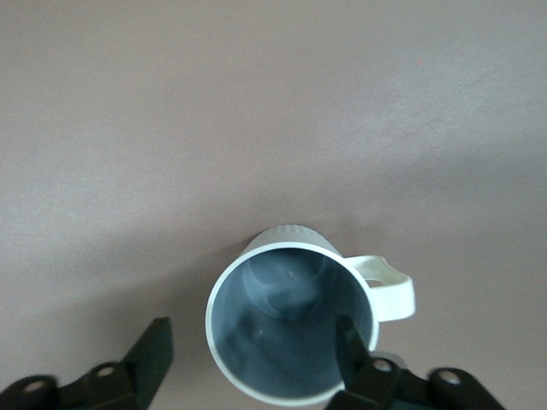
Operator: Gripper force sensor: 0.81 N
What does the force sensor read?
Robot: 0.81 N
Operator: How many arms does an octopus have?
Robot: Eight arms
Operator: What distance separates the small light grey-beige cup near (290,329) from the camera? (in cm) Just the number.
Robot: 22.0
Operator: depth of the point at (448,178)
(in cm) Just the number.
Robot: 24.3
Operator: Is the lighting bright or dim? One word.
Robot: Dim
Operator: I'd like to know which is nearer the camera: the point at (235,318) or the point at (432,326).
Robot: point at (235,318)
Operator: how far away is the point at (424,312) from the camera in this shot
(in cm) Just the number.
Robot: 24.8
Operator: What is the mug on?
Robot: The mug is on a pale grey-beige surface.
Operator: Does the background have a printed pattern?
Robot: No, the background looks plain, with no printed pattern.
